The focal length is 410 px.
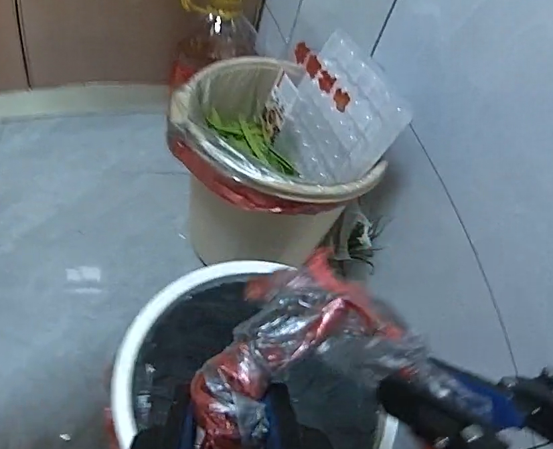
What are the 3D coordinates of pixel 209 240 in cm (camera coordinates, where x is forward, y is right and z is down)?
(61.4, -10.1, 2.4)

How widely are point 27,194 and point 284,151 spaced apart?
1.580 ft

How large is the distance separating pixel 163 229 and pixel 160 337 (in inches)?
15.10

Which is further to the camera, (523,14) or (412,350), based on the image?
(523,14)

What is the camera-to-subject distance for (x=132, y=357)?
300 millimetres

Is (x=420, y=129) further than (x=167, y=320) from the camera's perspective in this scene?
Yes

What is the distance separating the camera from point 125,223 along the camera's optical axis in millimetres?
687

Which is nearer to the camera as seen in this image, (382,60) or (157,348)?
(157,348)

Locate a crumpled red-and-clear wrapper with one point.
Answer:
[237,407]

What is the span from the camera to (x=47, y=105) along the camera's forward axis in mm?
766

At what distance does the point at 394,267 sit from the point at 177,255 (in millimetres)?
352

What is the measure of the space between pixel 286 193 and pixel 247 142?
0.15 meters

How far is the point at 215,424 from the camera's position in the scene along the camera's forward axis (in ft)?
0.30

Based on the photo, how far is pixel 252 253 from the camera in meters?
0.58

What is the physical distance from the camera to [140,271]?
64.1cm

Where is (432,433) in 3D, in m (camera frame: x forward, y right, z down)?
(0.130, 0.060, 0.074)

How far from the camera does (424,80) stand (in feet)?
1.67

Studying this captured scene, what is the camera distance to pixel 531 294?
347 mm
